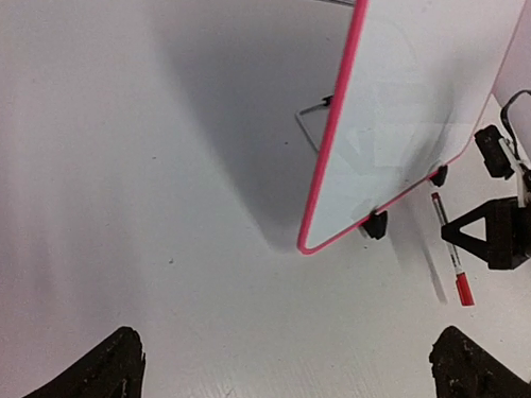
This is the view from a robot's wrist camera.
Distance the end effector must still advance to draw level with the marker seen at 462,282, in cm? ~22.6 cm
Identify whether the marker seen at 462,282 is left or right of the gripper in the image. right
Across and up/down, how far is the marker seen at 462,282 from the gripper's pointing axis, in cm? right by 20.4 cm, then down by 20.6 cm
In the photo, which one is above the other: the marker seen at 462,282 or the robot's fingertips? the marker seen at 462,282
